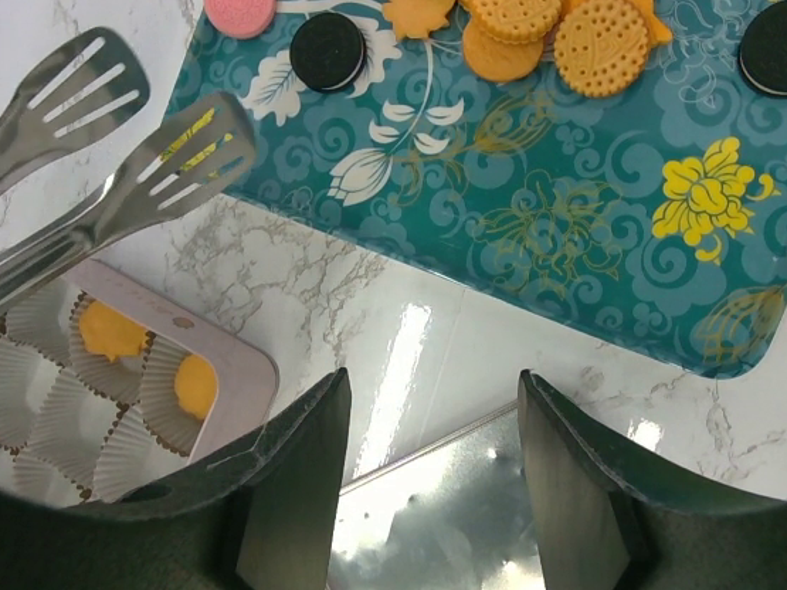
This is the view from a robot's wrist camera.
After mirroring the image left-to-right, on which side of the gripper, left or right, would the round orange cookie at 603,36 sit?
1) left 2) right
1
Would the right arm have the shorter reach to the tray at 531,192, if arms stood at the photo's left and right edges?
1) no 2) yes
2
